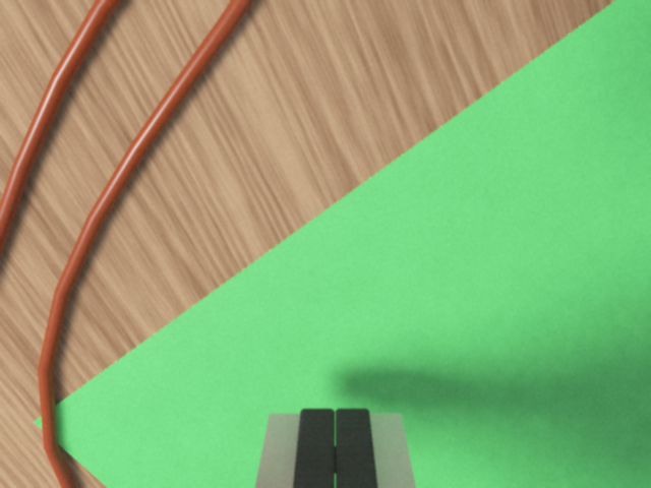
depth at the spot at pixel (442, 276)	110 millimetres.
depth of the spot at pixel (155, 43)	96 millimetres.
the spot at pixel (491, 367) camera distance	118 millimetres.
the spot at pixel (237, 251) to the spot at pixel (111, 161) dist	34 millimetres.
depth reading for the spot at pixel (237, 251)	110 millimetres.
distance camera to the spot at pixel (39, 131)	99 millimetres.
sensor-to-spot at pixel (446, 277) distance	110 millimetres.
the spot at pixel (111, 161) camera distance	104 millimetres.
